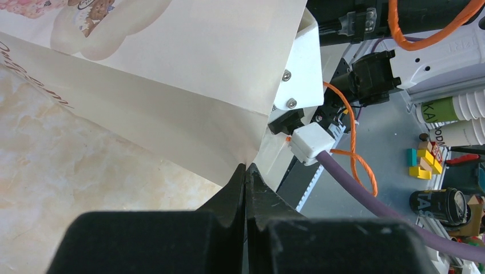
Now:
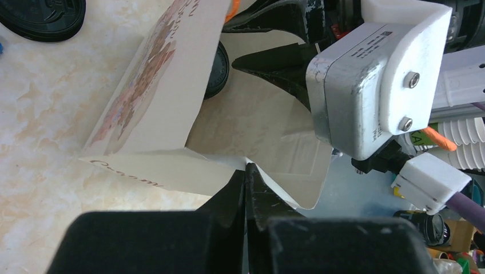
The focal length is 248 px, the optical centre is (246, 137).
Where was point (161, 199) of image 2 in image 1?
[164, 183]
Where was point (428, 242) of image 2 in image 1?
[450, 222]
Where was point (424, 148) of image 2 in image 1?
[436, 125]
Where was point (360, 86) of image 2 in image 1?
moved
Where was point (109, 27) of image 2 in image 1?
out of view
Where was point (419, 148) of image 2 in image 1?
[431, 125]
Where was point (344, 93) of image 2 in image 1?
moved
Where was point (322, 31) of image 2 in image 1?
out of view
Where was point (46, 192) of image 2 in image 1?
[31, 178]
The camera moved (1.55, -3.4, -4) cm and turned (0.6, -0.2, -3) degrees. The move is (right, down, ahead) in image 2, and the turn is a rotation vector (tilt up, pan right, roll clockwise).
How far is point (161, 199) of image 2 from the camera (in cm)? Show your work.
Match in image 1: (164, 183)
Lens distortion: small
Without the rotation = (164, 183) rotated by (-0.6, 0.2, 3) degrees = (162, 181)
Parallax in y = 181 - 199 = -18 px
Pixels from centre = 181 - 137 = 44 px
Depth = (focal length * move down - pixels from centre * move ahead) / parallax = (248 * (-3.4) - 44 * (-4)) / (-18) = (-843.2 - (-176)) / (-18) = -667.2 / (-18) = 37.1 cm
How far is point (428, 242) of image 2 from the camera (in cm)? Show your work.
Match in image 1: (450, 222)
Lens distortion: small
Without the rotation = (450, 222) rotated by (-0.6, 0.2, 3) degrees = (447, 236)
Parallax in x = 447 - 428 = 19 px
Pixels from centre = 447 - 246 = 201 px
Depth = (focal length * move right - pixels from centre * move ahead) / parallax = (248 * 1.55 - 201 * (-4)) / 19 = (384.4 - (-804)) / 19 = 1188.4 / 19 = 62.5 cm
